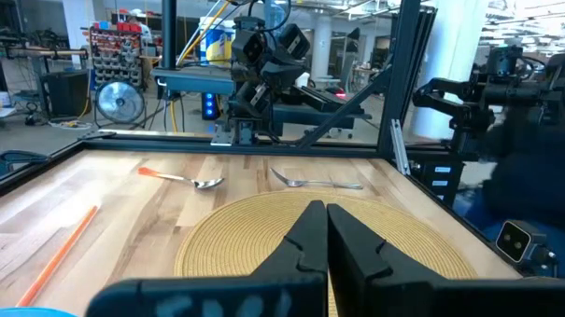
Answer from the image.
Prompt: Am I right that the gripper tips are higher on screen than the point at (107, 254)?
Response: Yes.

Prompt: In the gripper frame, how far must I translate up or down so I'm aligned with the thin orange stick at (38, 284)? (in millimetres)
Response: You'd move 128 millimetres down.

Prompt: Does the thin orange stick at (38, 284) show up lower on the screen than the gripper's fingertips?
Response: Yes.

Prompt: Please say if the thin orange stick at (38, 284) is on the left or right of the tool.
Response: Left, judging by the image.

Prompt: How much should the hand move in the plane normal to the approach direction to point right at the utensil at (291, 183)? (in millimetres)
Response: It's 26 millimetres to the left and 129 millimetres down in the gripper's frame.

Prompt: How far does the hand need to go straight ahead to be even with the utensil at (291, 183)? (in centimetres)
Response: It's 32 centimetres.

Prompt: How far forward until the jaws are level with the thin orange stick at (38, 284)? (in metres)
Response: 0.11 metres ahead.

